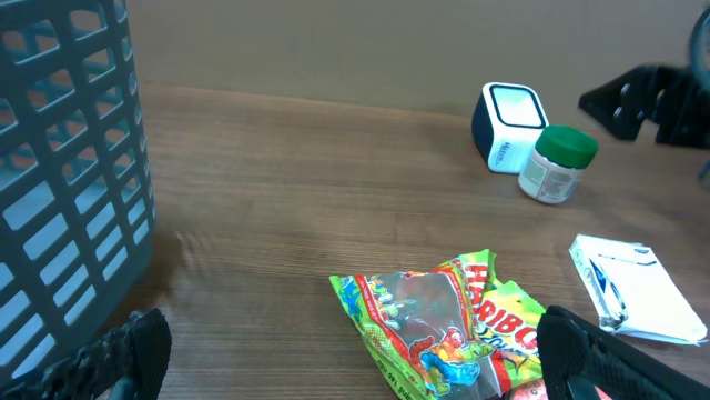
**Question:** please estimate depth for the green lid at pixel (568, 145)
I need it in m.
**Answer:** 0.423 m.

**Question:** How much extra distance from the camera does the surface at (276, 123) have compared with the Haribo bag at pixel (445, 322), in m?
**Answer:** 0.275 m.

**Question:** Which has the larger distance to the camera, the white barcode scanner at pixel (510, 126) or the surface at (415, 63)?
**Answer:** The surface at (415, 63).

**Question:** For this image, determine the depth of the surface at (179, 285). I need it in m.
**Answer:** 0.312 m.

**Question:** At what distance from the camera does the surface at (588, 306) appear, in m?
**Answer:** 0.347 m.

**Question:** How far back from the lens is the surface at (600, 296), in m?
**Answer:** 0.338 m.

**Question:** Looking at this photo, what's the depth of the surface at (298, 226), in m?
**Answer:** 0.385 m.

**Question:** What is the true 3D distance from the green lid at pixel (568, 145) to the white barcode scanner at pixel (510, 126), in m?
**Answer:** 0.085 m.

